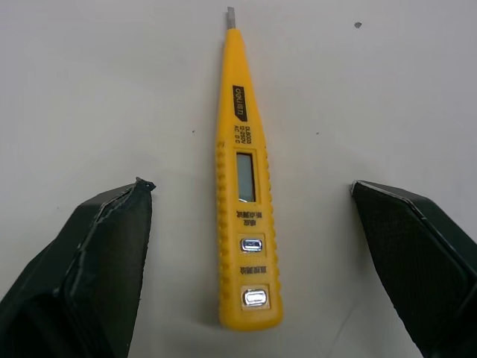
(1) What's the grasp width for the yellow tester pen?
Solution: 0.7 inches
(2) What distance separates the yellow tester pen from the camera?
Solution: 3.6 inches
